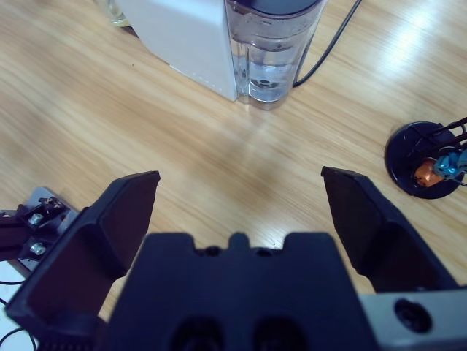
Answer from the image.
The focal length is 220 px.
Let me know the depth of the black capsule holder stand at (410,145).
300 mm
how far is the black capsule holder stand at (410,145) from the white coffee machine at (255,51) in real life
252 mm
